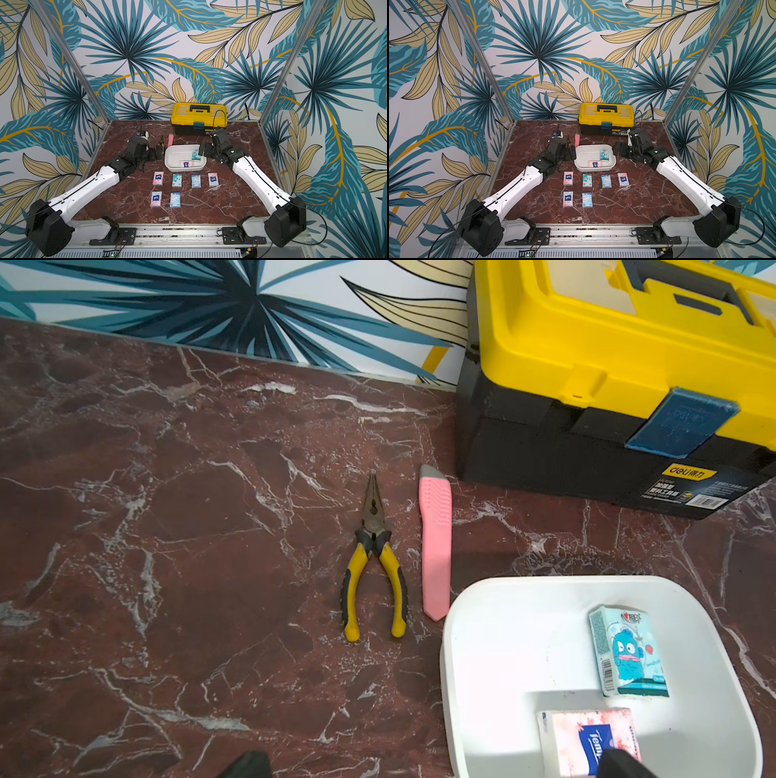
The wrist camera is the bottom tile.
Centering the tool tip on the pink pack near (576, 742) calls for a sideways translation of one hundred twelve millimetres to the right.
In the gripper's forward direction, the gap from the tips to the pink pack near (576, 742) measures one hundred twenty millimetres.
